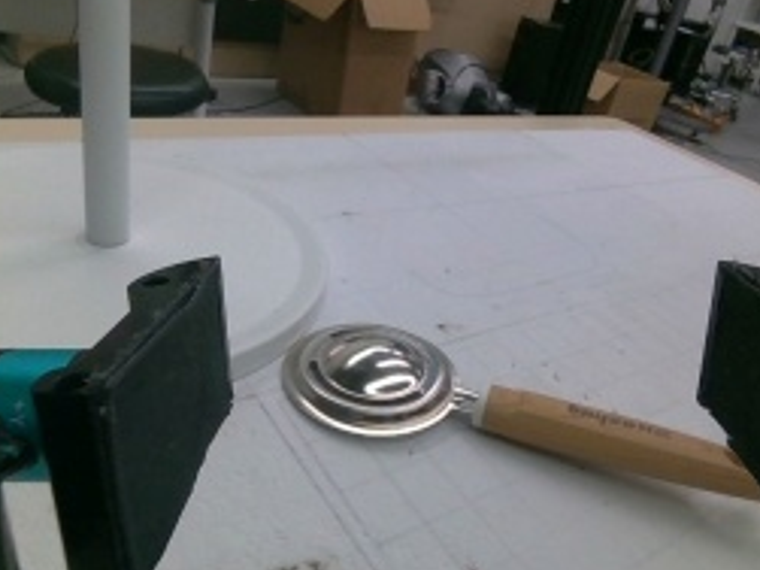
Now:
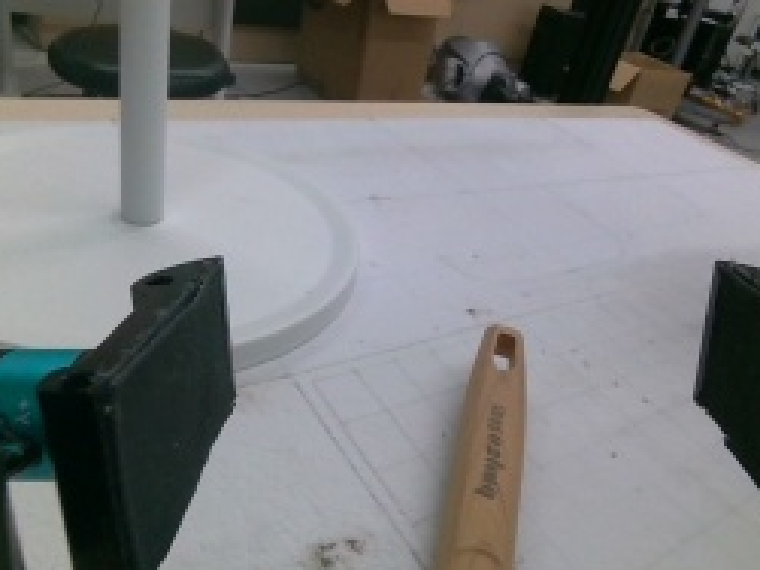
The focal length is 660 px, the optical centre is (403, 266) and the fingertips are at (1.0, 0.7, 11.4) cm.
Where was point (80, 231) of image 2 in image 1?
[44, 254]
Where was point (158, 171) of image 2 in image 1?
[124, 190]
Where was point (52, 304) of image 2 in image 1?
[13, 329]
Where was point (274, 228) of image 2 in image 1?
[242, 246]
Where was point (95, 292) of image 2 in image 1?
[57, 315]
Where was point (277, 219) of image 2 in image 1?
[246, 237]
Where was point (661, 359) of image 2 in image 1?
[632, 370]
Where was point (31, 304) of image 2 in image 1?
out of view
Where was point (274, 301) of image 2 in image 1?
[241, 320]
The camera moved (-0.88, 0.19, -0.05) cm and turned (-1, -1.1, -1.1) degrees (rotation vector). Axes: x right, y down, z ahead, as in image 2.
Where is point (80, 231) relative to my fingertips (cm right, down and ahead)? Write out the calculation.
Same point in image 1: (44, 254)
Lens distortion: small
Corrected for the turn = (44, 254) rotated by (1, 1.1, 1.1) degrees = (60, 236)
Shift in x = 60 - 80 = -20 px
Pixels from centre = 60 - 403 = -343 px
Depth = (focal length × move right - pixels from centre × move ahead) / shift = (660 × (-0.88) - (-343) × (-0.05)) / (-20) = (-580.8 - 17.15) / (-20) = -597.95 / (-20) = 29.9 cm
Right of the camera = (x - centre x) × depth / focal length = (80 - 403) × 29.9 / 660 = -14.6 cm
Down from the camera = (y - centre y) × depth / focal length = (231 - 266) × 29.9 / 660 = -1.6 cm
Offset = (right, down, depth) - fingertips = (-14.6, -1.6, 29.9) - (1.0, 0.7, 11.4) = (-15.6, -2.3, 18.5) cm
Between the fingers? no
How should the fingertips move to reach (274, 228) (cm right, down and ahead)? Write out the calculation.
Same point in image 1: (242, 246)
Lens distortion: small
Corrected for the turn = (242, 246) rotated by (1, 1.1, 1.1) degrees = (256, 232)
Shift in x = 256 - 274 = -18 px
Pixels from centre = 256 - 403 = -147 px
Depth = (focal length × move right - pixels from centre × move ahead) / shift = (660 × (-0.88) - (-147) × (-0.05)) / (-18) = (-580.8 - 7.35) / (-18) = -588.15 / (-18) = 32.7 cm
Right of the camera = (x - centre x) × depth / focal length = (274 - 403) × 32.7 / 660 = -6.4 cm
Down from the camera = (y - centre y) × depth / focal length = (228 - 266) × 32.7 / 660 = -1.9 cm
Offset = (right, down, depth) - fingertips = (-6.4, -1.9, 32.7) - (1.0, 0.7, 11.4) = (-7.4, -2.6, 21.3) cm
Between the fingers? no
